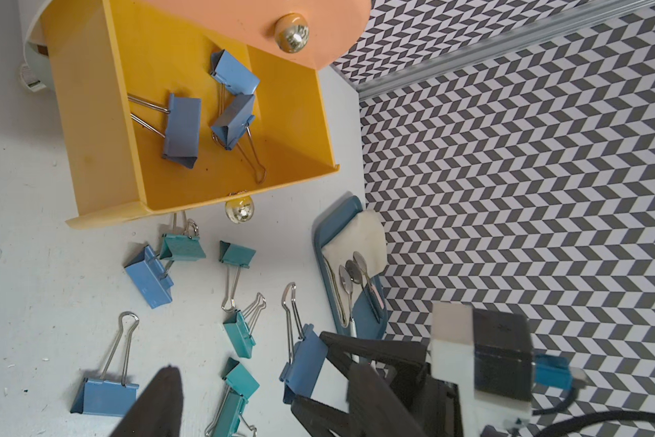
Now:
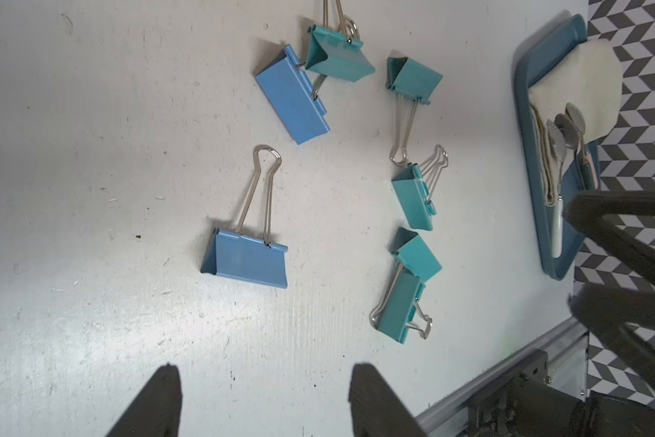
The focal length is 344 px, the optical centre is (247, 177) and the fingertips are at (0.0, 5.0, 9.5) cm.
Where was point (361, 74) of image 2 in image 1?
[197, 258]
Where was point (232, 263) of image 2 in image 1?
[95, 403]
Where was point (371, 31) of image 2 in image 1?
[207, 226]
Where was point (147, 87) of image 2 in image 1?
[47, 284]
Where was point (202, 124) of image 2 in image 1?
[83, 303]
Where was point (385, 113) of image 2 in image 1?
[218, 276]
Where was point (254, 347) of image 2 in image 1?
out of view
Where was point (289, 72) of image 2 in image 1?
[146, 265]
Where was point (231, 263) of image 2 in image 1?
[95, 403]
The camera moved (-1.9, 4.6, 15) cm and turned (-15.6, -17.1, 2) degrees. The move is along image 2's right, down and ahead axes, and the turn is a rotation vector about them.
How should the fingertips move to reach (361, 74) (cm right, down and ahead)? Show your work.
Match in image 1: (197, 258)
Lens distortion: small, but non-square pixels can throw off triangulation
Estimated depth: about 24.5 cm
Right of the camera: about 8.1 cm
Down from the camera: about -6.9 cm
From the fingertips = (right, down, depth) - fingertips = (8.1, -6.9, 24.5) - (0.0, 5.0, 9.5) = (8.1, -11.9, 15.0) cm
Between the fingers? no
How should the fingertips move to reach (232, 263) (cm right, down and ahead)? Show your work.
Match in image 1: (95, 403)
Lens distortion: small, but non-square pixels can throw off triangulation
Estimated depth: about 19.6 cm
Right of the camera: about -0.8 cm
Down from the camera: about 4.6 cm
From the fingertips = (right, down, depth) - fingertips = (-0.8, 4.6, 19.6) - (0.0, 5.0, 9.5) = (-0.8, -0.4, 10.1) cm
Between the fingers? no
